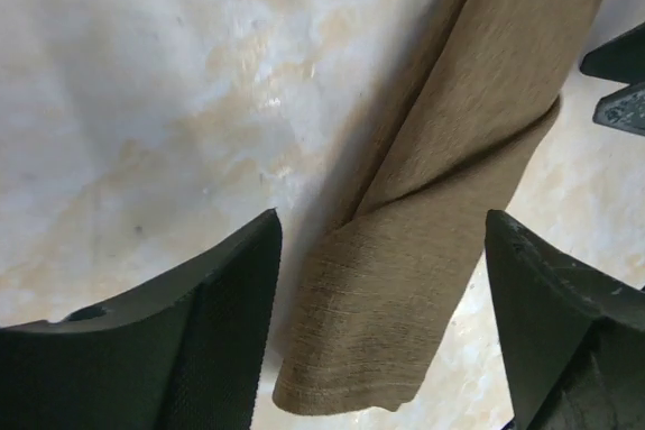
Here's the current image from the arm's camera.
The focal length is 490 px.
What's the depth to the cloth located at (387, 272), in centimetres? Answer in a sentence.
The cloth located at (387, 272) is at a depth of 19.0 cm.
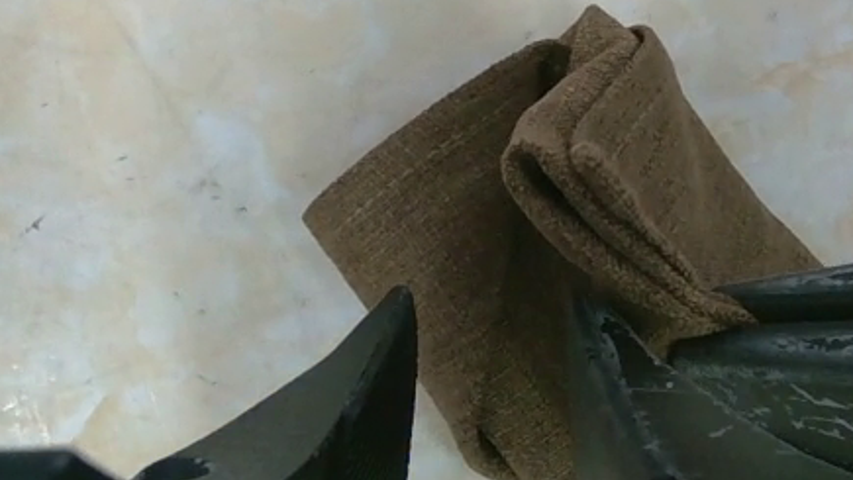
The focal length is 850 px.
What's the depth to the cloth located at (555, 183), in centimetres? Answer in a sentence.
The cloth located at (555, 183) is at a depth of 12.4 cm.
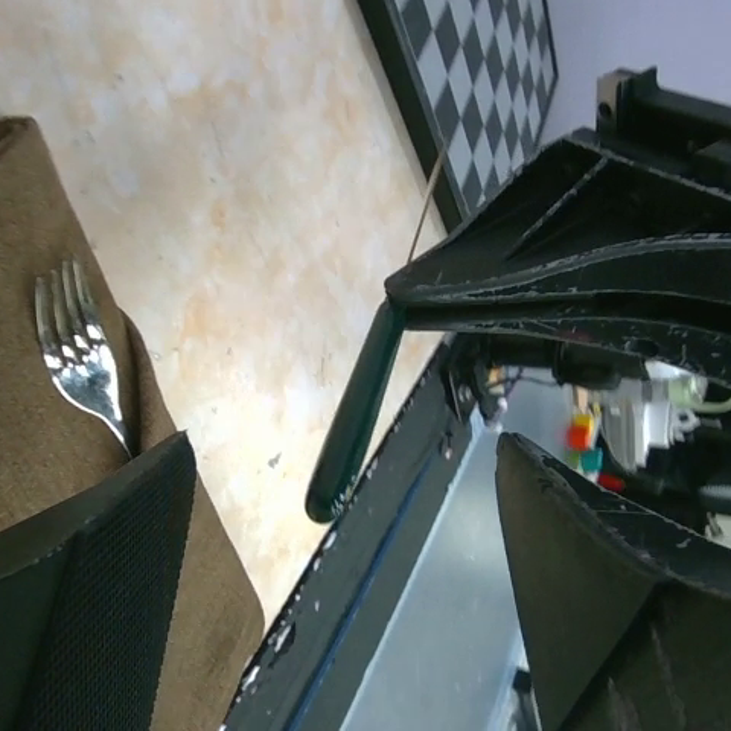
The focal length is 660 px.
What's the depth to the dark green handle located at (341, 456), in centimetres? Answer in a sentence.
The dark green handle located at (341, 456) is at a depth of 17.3 cm.
